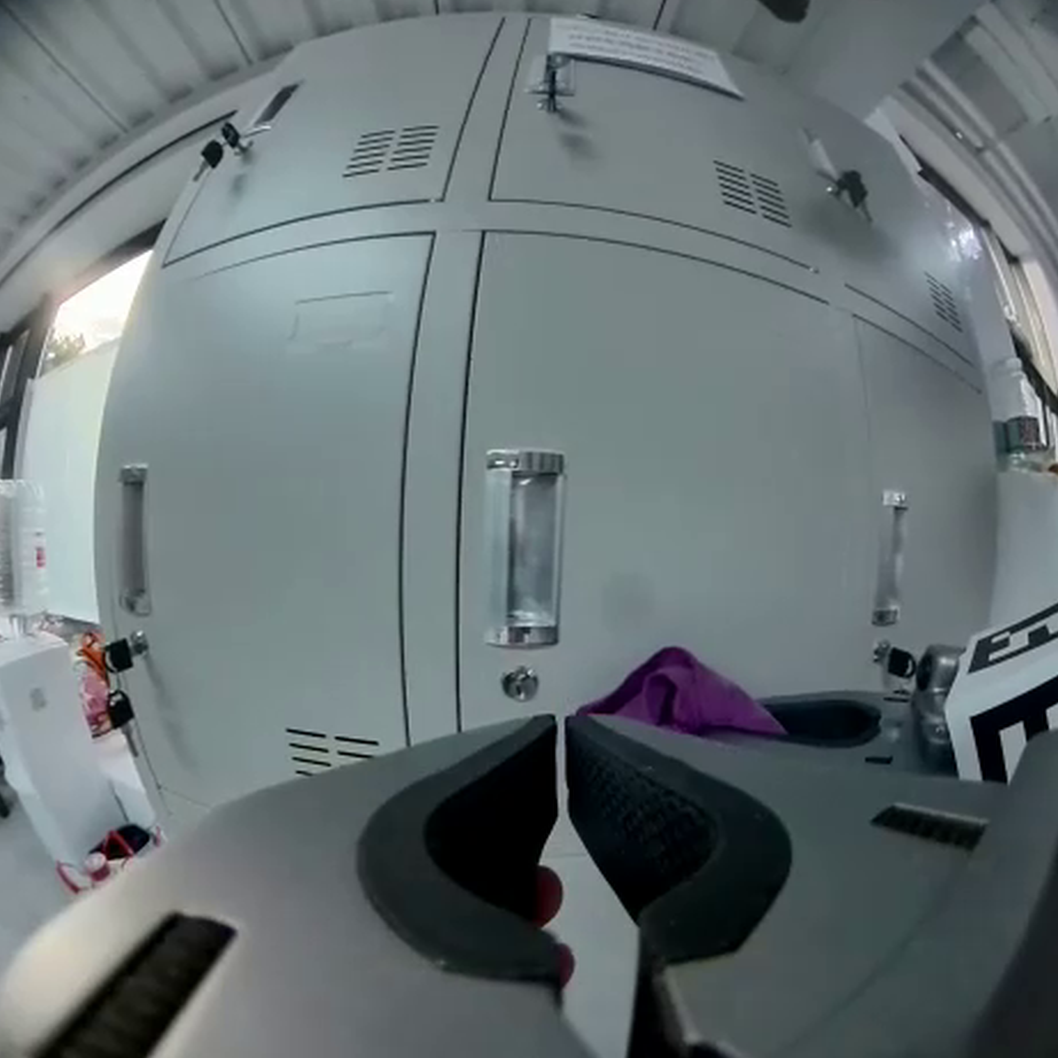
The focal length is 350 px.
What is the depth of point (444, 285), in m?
0.17
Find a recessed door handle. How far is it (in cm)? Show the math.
Location: (524, 547)
Edge pixels: (518, 646), (525, 451)
Size in pixels = sqrt((525 - 518)**2 + (646 - 451)**2) = 195 px
Actual size ~ 10.6 cm
Distance from the camera = focal length * actual size / size in pixels = 350 * 10.6 / 195 = 19.0 cm
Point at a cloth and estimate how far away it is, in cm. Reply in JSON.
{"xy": [685, 694], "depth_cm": 17.5}
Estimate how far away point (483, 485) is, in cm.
17.9
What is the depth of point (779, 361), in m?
0.19
